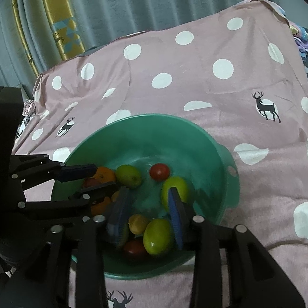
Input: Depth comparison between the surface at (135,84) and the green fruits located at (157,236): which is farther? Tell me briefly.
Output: the surface at (135,84)
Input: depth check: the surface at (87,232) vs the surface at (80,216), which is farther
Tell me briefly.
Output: The surface at (80,216) is farther.
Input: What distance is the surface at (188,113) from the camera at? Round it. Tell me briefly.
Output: Close to 31 cm.
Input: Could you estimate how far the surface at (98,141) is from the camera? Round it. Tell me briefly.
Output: Approximately 21 cm.
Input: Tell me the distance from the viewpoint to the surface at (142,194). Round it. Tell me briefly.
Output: Around 21 cm.
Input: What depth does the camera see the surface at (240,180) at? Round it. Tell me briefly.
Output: It's about 19 cm away.
